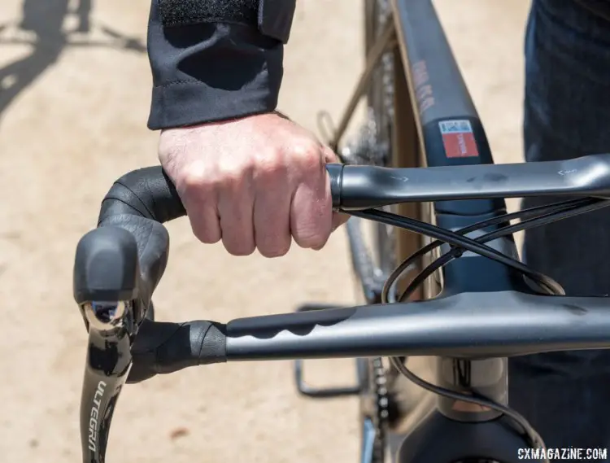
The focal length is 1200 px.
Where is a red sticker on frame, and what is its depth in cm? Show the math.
Location: (458, 139)
Edge pixels: (446, 120), (471, 157)
Apparent size = sqrt((471 - 446)^2 + (157 - 120)^2) = 45 px
True size: about 3.2 cm
Distance = focal length * true size / apparent size = 1200 * 3.2 / 45 = 85.3 cm
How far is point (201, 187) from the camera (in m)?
0.70
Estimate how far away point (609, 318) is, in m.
0.68
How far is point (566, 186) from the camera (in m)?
0.69
